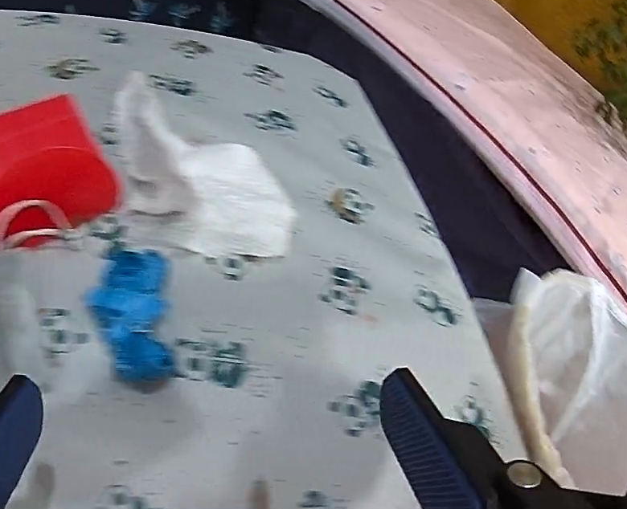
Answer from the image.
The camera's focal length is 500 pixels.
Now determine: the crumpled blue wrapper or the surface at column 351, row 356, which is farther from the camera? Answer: The surface at column 351, row 356
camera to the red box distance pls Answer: 7.9in
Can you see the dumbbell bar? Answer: No
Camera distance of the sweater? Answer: No sweater in this image
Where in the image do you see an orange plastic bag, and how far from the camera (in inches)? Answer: Can't see any orange plastic bag
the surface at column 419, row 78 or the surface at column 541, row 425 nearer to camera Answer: The surface at column 541, row 425
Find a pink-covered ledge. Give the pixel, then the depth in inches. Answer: column 528, row 64, 29.4in
